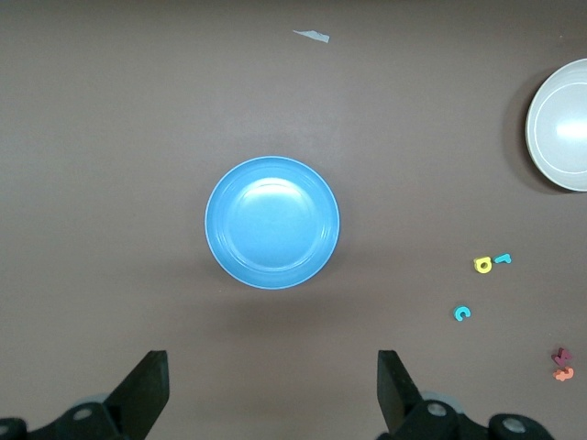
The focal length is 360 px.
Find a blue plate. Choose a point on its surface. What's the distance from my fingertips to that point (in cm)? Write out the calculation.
Where the fingertips would meet: pixel (274, 358), depth ≈ 16.4 cm
Blue plate: pixel (271, 211), depth ≈ 54.1 cm
Ahead = object depth - fingertip depth = 54.1 - 16.4 = 37.7 cm
Right of the fingertips ≈ -2.7 cm
Down from the fingertips ≈ -8.1 cm
Distance = √(ahead² + right² + down²) = √(37.7² + (-2.7)² + (-8.1)²) = 38.7 cm
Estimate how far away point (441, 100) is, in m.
0.54
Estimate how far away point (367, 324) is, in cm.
57.0
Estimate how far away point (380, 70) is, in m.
0.53
